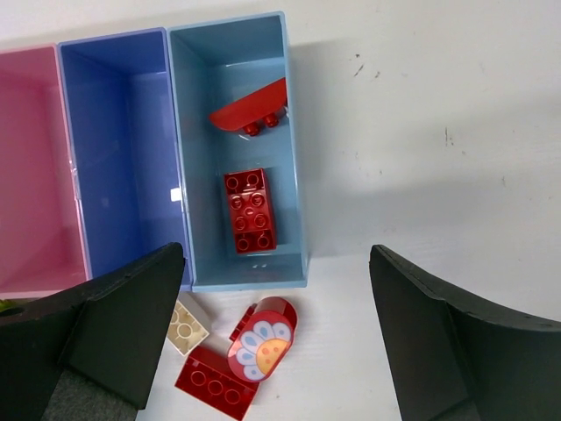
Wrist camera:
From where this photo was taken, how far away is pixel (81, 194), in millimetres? 230 mm.
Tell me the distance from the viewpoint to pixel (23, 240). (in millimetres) 269 mm.
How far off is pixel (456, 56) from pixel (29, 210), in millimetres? 358 mm.
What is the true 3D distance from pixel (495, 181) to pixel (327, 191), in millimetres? 130 mm.
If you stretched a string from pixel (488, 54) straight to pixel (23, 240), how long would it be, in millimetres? 388 mm.
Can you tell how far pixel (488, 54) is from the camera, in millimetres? 257 mm.
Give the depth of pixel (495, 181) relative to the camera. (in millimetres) 264 mm.
